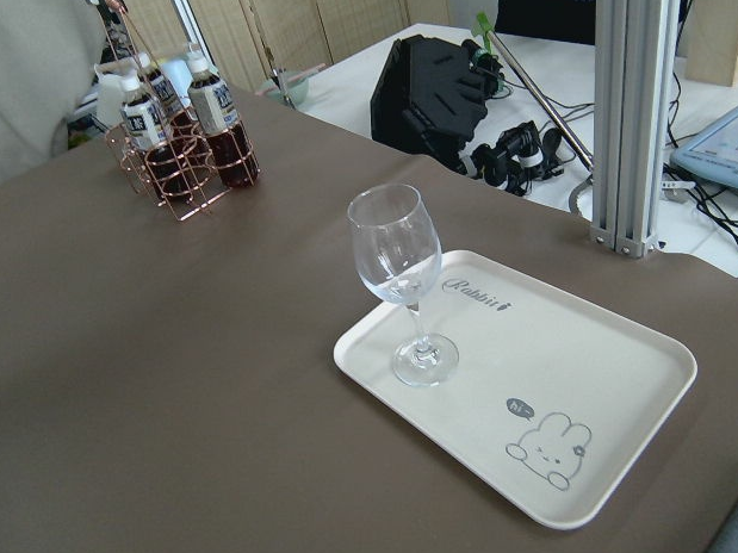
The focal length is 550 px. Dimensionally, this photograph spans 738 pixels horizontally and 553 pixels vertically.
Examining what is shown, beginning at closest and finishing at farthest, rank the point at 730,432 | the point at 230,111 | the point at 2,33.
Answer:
the point at 730,432 → the point at 230,111 → the point at 2,33

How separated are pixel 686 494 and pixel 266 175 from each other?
0.95m

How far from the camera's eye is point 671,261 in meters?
0.64

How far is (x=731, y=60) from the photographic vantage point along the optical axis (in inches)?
41.31

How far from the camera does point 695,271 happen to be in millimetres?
615

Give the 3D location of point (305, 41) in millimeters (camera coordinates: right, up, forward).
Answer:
(-233, 870, 2028)

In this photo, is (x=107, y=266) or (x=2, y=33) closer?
(x=107, y=266)

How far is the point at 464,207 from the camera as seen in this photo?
0.86m

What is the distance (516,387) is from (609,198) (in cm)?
24.4

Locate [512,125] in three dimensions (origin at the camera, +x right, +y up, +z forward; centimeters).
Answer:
(28.7, 30.3, 110.1)

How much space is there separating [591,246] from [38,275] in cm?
99.4

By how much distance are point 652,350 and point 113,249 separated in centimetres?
94.6

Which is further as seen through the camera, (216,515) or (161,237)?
(161,237)

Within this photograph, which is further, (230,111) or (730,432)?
(230,111)

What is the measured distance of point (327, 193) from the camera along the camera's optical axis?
1.02m

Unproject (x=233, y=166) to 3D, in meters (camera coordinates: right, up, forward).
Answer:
(-0.265, 0.215, 1.074)

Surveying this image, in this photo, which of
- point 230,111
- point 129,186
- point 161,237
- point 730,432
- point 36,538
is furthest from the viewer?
point 129,186

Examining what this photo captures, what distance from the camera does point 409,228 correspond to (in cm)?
48.0

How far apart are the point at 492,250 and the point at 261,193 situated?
533 millimetres

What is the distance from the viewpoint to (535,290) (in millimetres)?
661

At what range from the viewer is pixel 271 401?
64.2 centimetres

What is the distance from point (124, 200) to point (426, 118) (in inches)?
28.36

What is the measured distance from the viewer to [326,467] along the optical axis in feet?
1.80
